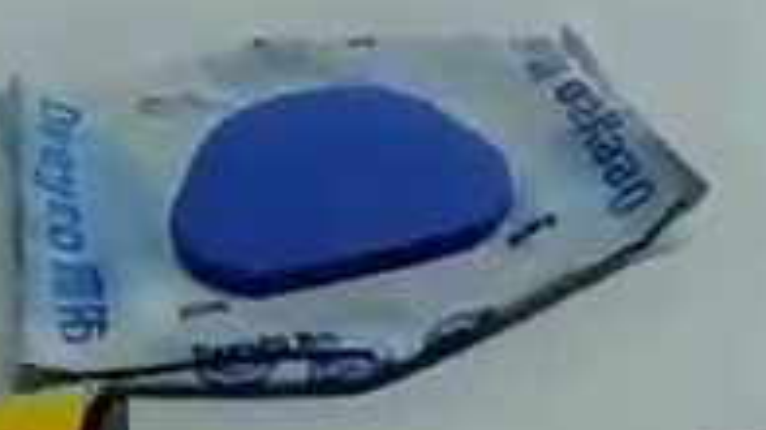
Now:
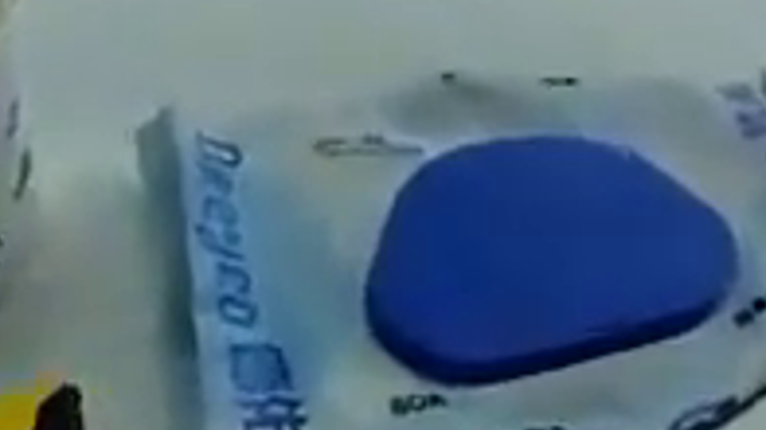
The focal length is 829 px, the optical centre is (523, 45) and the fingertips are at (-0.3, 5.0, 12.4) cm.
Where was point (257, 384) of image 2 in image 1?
[74, 294]
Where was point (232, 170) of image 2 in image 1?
[71, 127]
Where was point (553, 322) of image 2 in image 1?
[330, 243]
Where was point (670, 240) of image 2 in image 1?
[447, 172]
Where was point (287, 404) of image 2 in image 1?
[97, 310]
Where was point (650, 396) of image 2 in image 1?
[420, 308]
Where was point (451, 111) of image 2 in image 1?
[260, 71]
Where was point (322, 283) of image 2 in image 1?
[136, 214]
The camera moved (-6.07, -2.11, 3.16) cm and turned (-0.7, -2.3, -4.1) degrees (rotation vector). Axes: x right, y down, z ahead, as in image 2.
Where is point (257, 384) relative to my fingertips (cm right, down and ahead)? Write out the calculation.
Match in image 1: (74, 294)
Lens distortion: too large to triangulate
Estimated depth ≈ 17.6 cm
Right of the camera ≈ -6.2 cm
Down from the camera ≈ 8.0 cm
Offset = (right, down, depth) − fingertips = (-6.2, 8.0, 17.6) − (-0.3, 5.0, 12.4) = (-5.9, 3.0, 5.2) cm
Between the fingers? no
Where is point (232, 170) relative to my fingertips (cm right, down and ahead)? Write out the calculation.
Match in image 1: (71, 127)
Lens distortion: too large to triangulate
Estimated depth ≈ 21.8 cm
Right of the camera ≈ -8.1 cm
Down from the camera ≈ 3.4 cm
Offset = (right, down, depth) − fingertips = (-8.1, 3.4, 21.8) − (-0.3, 5.0, 12.4) = (-7.8, -1.6, 9.4) cm
Between the fingers? no
